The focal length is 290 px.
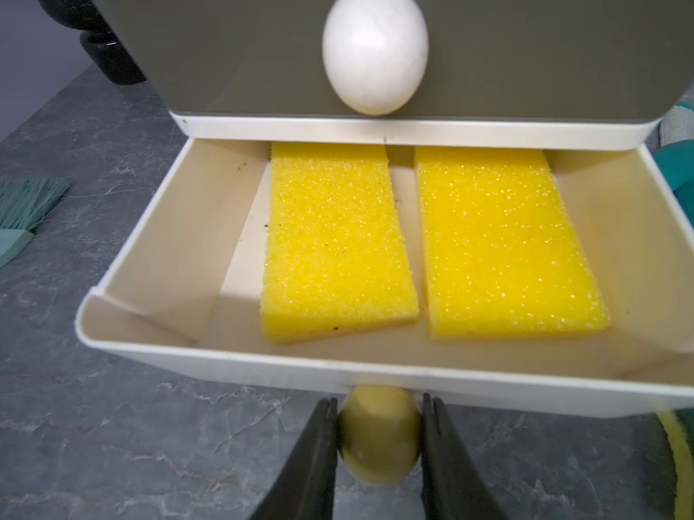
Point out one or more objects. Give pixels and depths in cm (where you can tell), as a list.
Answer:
- cream drawer (543, 387)
- yellow sponge (339, 243): 13.8 cm
- yellowish knob (380, 438): 8.1 cm

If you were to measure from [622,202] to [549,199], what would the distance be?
0.091 ft

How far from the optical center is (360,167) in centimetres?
15.5

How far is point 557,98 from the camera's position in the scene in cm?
9.1

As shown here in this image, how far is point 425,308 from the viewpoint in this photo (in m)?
0.131

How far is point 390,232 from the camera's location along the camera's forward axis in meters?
0.137

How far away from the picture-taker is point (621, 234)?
11.0 cm

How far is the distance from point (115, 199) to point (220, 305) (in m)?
0.268

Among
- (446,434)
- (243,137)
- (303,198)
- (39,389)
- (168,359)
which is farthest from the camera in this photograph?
(39,389)

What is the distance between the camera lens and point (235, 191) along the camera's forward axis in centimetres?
17.2

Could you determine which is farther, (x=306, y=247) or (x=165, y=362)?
(x=306, y=247)

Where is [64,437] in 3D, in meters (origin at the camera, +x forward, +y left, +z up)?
(0.225, 0.194, -0.115)

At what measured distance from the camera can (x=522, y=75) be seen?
0.088 metres

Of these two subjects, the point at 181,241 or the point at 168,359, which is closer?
the point at 168,359

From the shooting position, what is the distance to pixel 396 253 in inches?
5.23

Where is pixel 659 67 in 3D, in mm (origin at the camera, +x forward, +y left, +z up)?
(78, -95, 54)

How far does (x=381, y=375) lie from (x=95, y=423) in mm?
246

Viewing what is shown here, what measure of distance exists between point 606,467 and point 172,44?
0.932ft
